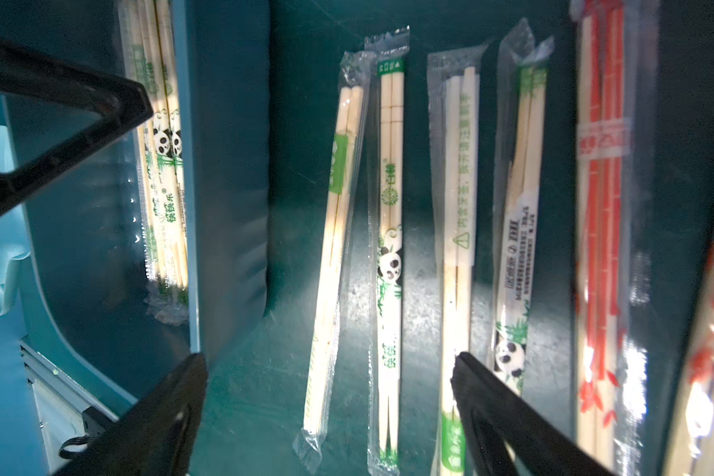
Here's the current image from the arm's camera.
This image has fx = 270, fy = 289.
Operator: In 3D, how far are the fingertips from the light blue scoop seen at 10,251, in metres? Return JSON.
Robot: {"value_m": 0.438}
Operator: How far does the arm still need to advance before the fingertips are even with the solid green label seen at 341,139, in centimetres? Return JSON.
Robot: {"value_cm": 7.7}
